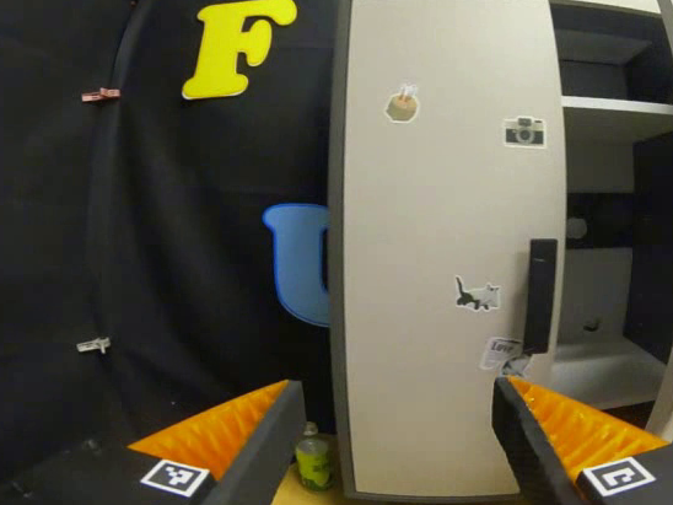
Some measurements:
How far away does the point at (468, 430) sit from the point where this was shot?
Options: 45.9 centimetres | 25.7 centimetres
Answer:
45.9 centimetres
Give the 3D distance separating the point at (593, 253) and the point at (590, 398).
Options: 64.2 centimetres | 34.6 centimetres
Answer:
34.6 centimetres
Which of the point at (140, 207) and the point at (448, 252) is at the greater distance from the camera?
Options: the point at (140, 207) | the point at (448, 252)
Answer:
the point at (140, 207)
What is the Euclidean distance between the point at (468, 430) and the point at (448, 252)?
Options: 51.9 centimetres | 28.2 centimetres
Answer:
28.2 centimetres
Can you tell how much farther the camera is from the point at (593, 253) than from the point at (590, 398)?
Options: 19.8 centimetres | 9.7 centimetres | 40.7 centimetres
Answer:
19.8 centimetres
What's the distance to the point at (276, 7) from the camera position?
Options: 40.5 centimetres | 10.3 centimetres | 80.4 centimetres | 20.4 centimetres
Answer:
80.4 centimetres
